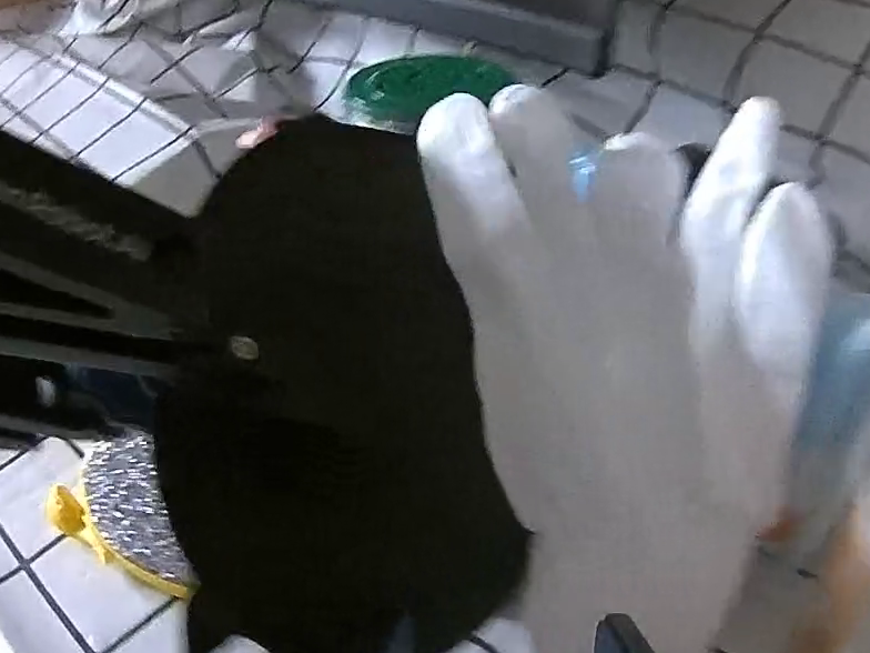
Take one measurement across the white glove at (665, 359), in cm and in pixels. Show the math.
Actual size: about 8.4 cm
Endpoints: (483, 399), (818, 327)
Apparent size = sqrt((818 - 483)^2 + (399 - 327)^2) = 343 px
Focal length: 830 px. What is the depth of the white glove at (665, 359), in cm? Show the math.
Depth = focal length * actual size / apparent size = 830 * 8.4 / 343 = 20.3 cm
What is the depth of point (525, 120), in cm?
21.7
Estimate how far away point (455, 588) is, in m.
0.190
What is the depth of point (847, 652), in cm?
16.8
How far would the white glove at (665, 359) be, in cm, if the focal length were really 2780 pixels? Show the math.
Depth = focal length * actual size / apparent size = 2780 * 8.4 / 343 = 68.1 cm
